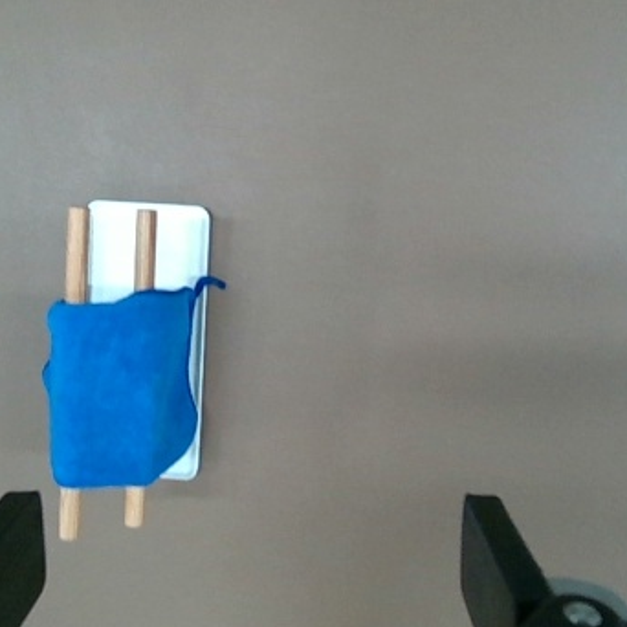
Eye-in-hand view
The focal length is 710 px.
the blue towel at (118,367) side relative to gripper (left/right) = left
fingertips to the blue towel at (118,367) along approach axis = 0.341 m
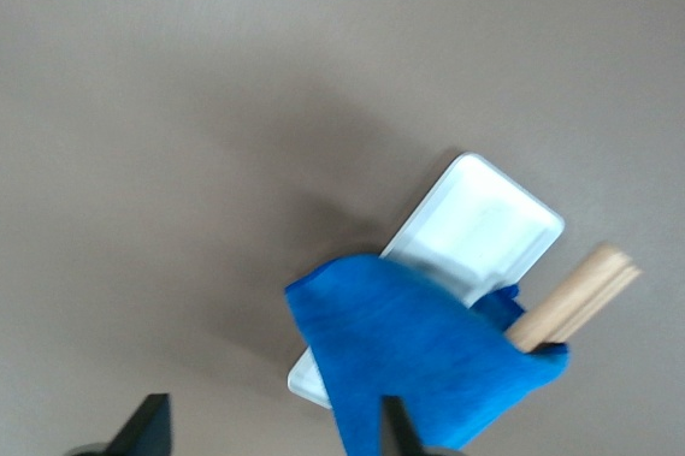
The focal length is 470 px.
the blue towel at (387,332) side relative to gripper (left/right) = right
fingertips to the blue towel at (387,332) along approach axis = 0.142 m
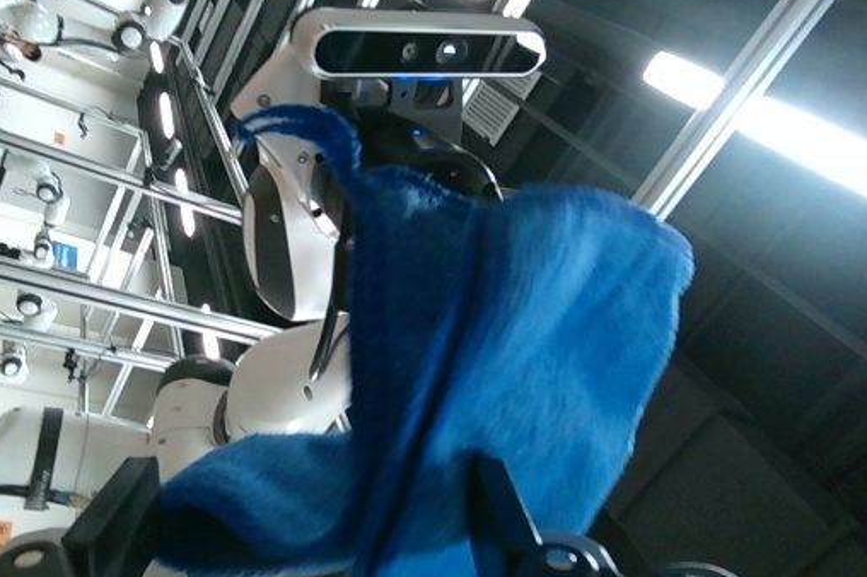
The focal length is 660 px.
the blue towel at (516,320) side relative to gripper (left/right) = right
